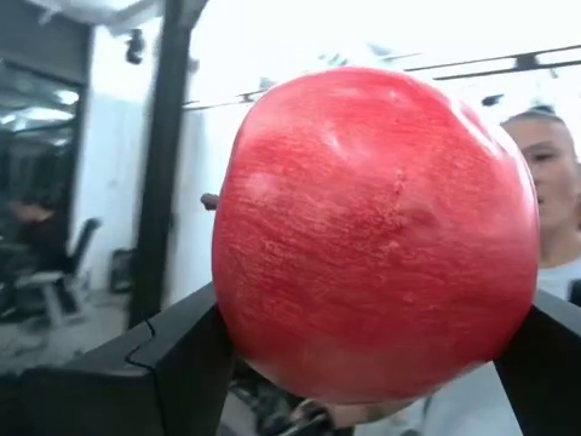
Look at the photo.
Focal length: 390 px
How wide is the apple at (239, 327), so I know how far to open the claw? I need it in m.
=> 0.065 metres.
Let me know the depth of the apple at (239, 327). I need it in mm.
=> 81 millimetres.
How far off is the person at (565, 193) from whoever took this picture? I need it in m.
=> 0.589 metres.
